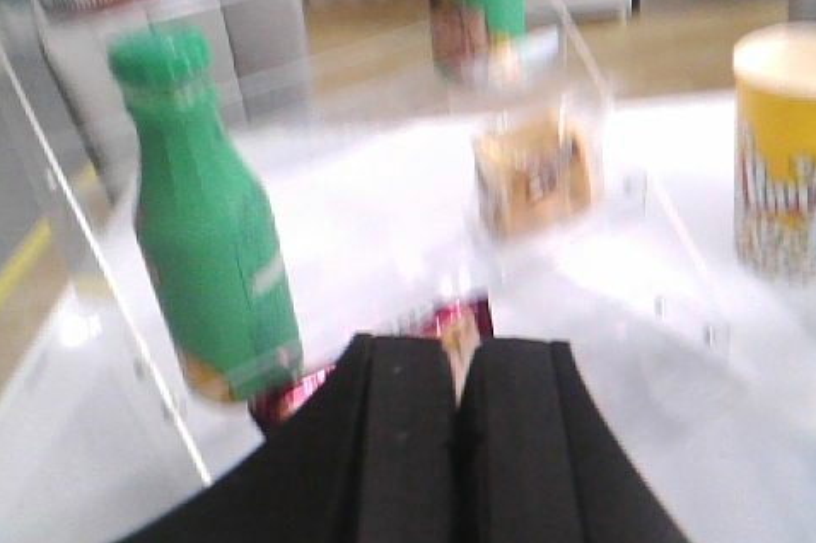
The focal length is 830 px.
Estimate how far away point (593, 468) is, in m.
0.086
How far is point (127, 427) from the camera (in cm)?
58.9
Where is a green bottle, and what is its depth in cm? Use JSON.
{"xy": [205, 226], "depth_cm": 39.3}
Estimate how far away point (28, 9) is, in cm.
46.0
